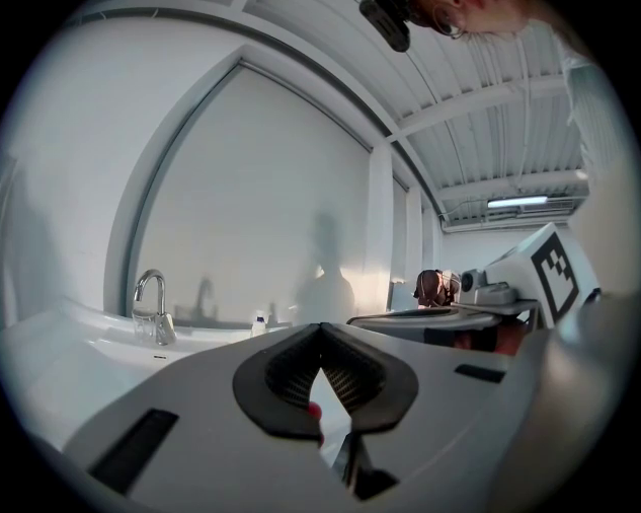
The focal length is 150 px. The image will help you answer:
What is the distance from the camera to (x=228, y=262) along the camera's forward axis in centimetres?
61.3

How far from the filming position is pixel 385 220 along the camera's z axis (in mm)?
1224

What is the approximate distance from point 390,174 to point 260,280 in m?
1.498

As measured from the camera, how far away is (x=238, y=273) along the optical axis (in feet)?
2.103

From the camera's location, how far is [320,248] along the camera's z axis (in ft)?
3.127

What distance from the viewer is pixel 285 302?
787mm

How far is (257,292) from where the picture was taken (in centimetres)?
69.6

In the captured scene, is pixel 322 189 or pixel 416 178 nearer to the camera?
pixel 322 189

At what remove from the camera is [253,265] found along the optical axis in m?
0.688

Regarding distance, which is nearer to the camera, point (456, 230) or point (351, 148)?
point (351, 148)

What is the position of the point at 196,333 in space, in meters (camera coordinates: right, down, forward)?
(-0.419, 0.262, 0.404)

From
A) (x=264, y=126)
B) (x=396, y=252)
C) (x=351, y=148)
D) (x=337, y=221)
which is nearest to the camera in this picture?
(x=264, y=126)

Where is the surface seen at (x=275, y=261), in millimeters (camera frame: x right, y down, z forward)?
(-228, 24, 762)

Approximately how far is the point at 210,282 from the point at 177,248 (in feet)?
0.629

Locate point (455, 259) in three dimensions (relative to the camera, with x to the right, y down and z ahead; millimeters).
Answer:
(2994, 63, 2758)

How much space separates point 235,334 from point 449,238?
4125 millimetres

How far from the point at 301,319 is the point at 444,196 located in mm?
2851

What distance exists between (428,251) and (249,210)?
2609 millimetres

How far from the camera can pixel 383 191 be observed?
4.135 feet

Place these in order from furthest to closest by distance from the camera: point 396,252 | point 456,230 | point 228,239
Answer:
point 456,230 → point 396,252 → point 228,239

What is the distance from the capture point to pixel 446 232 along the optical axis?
2.938 metres

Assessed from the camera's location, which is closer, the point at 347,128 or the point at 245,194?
the point at 245,194

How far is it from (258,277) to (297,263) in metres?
0.227
